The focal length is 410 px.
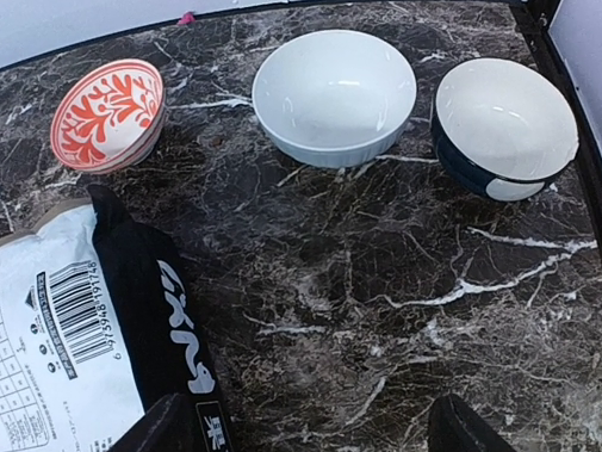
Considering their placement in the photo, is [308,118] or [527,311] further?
[308,118]

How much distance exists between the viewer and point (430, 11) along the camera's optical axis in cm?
38.7

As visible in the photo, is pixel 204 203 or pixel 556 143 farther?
pixel 204 203

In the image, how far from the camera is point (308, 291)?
0.296 metres

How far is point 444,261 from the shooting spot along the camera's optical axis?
291 mm

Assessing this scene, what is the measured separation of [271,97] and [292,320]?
16.5 centimetres

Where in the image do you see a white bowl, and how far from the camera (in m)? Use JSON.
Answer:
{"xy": [334, 91], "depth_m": 0.322}

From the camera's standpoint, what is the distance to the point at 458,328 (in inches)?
10.71

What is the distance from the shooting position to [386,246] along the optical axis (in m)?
0.301

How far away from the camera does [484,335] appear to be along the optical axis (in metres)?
0.267

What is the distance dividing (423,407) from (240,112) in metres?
0.289

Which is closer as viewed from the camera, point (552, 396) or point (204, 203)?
point (552, 396)

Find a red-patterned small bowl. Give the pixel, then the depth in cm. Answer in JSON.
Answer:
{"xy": [107, 113], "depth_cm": 35.7}

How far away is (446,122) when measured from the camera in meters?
0.269

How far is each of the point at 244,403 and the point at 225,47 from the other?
1.117 feet

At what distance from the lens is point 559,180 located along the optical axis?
0.301 metres

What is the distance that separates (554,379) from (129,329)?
28.3 centimetres

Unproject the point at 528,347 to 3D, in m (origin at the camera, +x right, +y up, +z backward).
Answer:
(0.166, -0.090, -0.259)

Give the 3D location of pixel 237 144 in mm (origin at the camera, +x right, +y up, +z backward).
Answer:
(-55, 70, -349)
